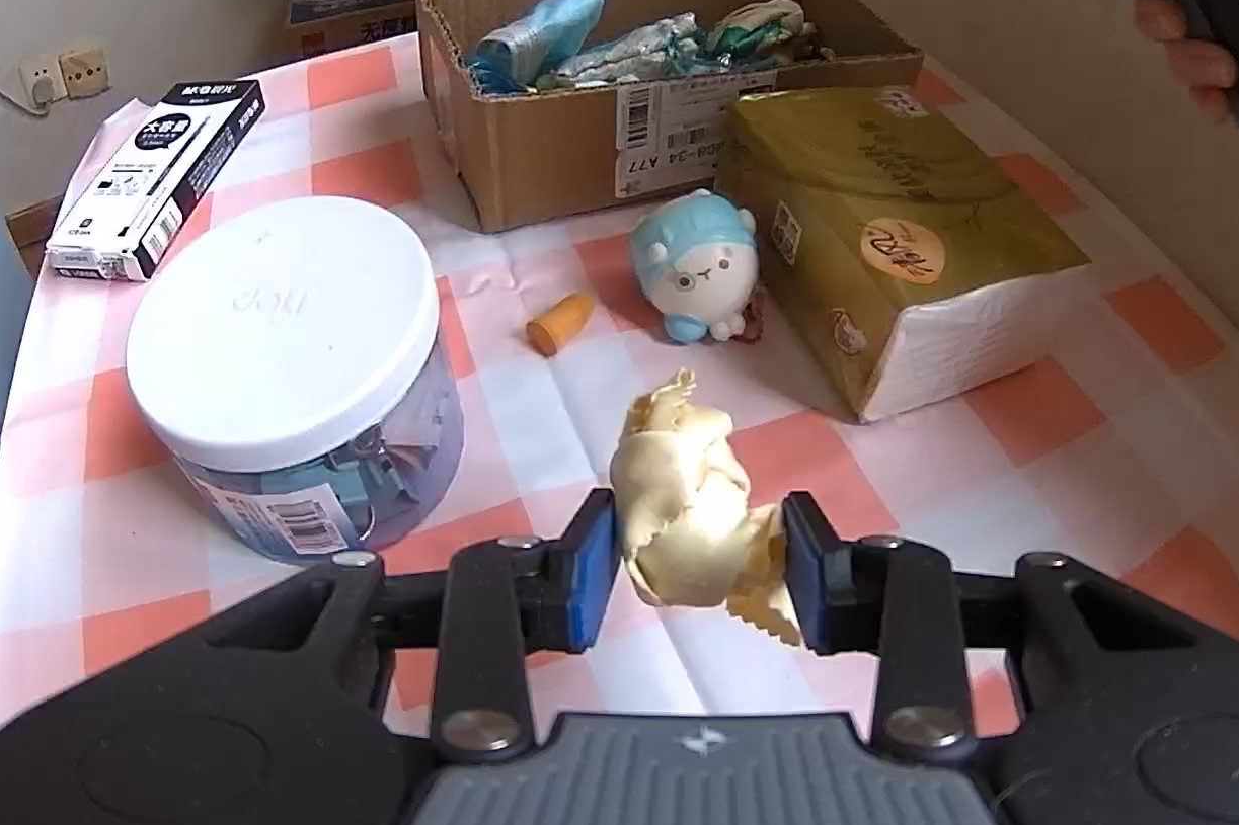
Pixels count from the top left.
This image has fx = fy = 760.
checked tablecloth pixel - 1036,460
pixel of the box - 570,136
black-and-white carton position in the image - 155,176
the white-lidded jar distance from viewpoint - 17.8 cm
